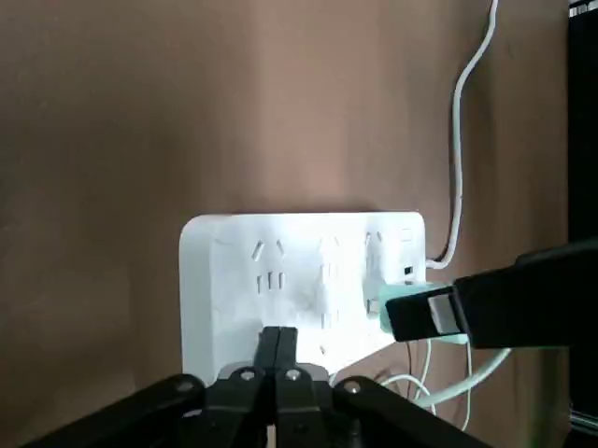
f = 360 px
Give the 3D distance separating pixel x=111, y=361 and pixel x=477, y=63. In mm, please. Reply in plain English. Close to 494 millimeters.
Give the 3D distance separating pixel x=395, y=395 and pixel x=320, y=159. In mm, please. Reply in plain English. Close to 157 millimeters.
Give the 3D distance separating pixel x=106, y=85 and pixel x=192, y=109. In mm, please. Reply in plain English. Close to 36 millimeters.
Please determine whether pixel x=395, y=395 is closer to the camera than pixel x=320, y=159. yep
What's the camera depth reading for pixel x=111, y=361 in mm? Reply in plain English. Depth: 138 millimeters.
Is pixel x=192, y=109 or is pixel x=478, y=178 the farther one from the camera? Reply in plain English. Pixel x=478, y=178, I'd say.
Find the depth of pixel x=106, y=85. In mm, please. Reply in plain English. It's roughly 137 millimeters from the lens.
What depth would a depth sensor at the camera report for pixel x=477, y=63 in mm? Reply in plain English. The depth is 444 millimeters.
